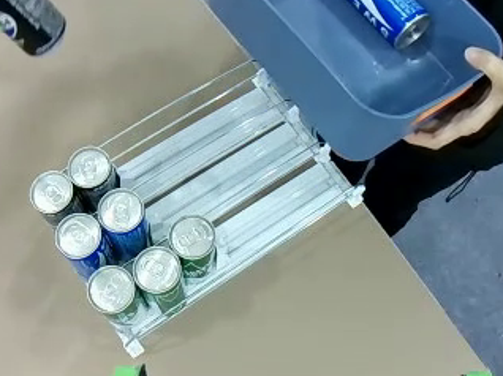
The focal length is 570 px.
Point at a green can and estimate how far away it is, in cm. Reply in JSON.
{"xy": [192, 234], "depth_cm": 61.4}
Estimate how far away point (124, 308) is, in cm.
57.7
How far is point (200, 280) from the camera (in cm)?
72.8
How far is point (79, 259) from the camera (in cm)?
59.3
